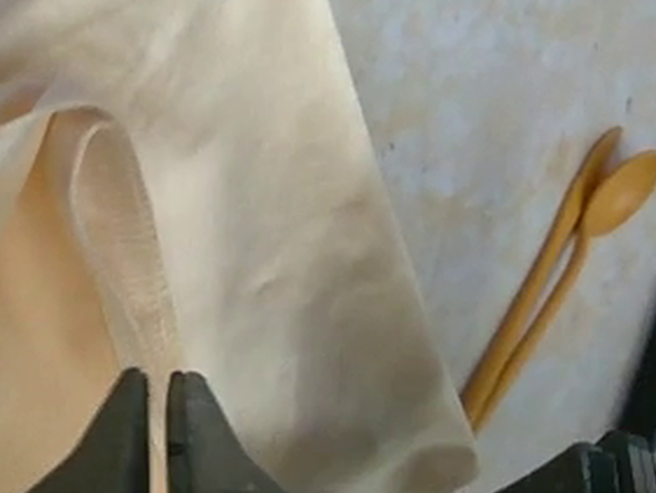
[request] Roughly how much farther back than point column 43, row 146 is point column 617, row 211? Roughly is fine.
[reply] 27 cm
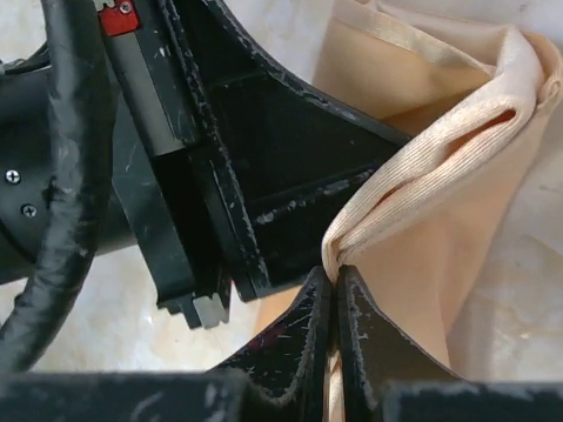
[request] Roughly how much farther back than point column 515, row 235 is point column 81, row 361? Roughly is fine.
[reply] 19 cm
